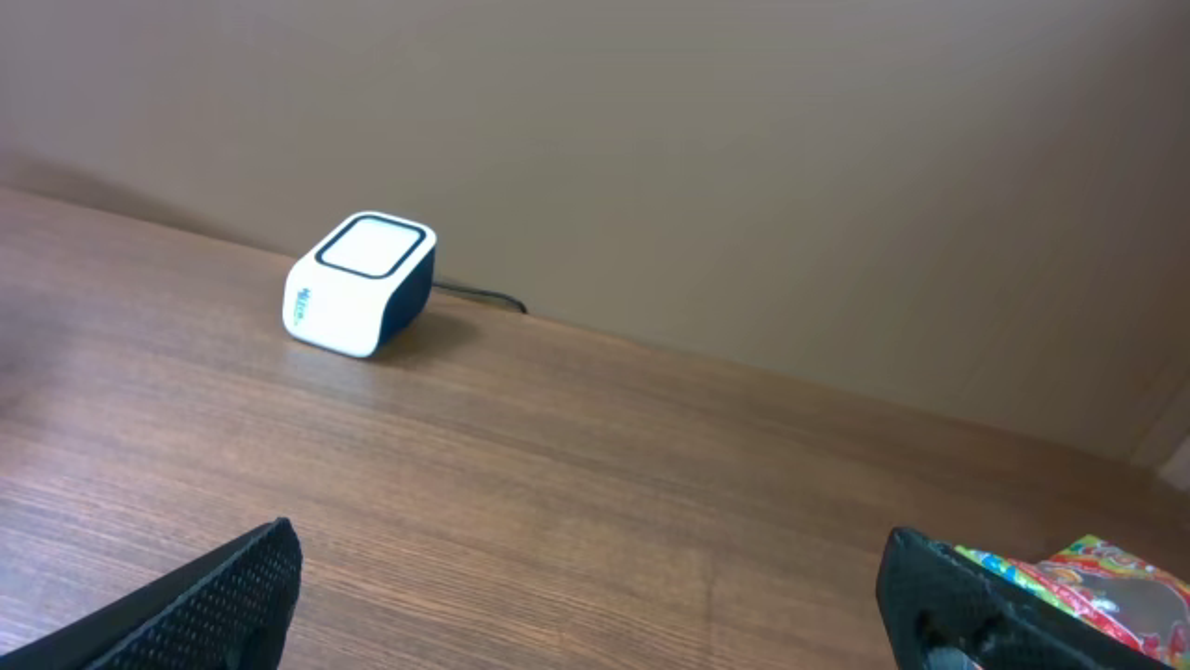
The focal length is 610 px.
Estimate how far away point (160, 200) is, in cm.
66.4
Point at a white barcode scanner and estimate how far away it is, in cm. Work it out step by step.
Location: (357, 285)
Opposite edges: (297, 264), (425, 301)
Size in pixels = √((425 - 297)² + (301 - 264)²) = 133 px
Real size ≈ 10.9 cm
Distance from the camera = focal length · real size / size in pixels = 610 · 10.9 / 133 = 50.0 cm
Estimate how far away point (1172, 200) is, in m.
0.503
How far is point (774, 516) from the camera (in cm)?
42.2
